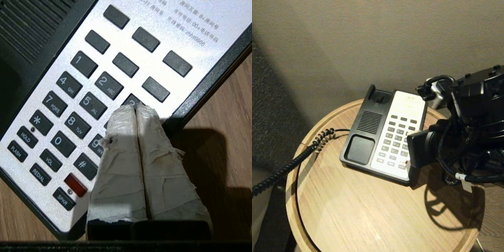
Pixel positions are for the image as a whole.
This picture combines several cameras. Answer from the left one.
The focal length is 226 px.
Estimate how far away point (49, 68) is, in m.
0.144
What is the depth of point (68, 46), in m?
0.138
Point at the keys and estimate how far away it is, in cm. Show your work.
Pixel: (87, 104)
Edge pixels: (83, 98), (102, 114)
Size in pixels = √((102 − 83)² + (114 − 98)²) = 25 px
Physical size ≈ 1.5 cm
Distance from the camera = focal length × physical size / size in pixels = 226 × 1.5 / 25 = 13.6 cm
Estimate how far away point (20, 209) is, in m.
0.181
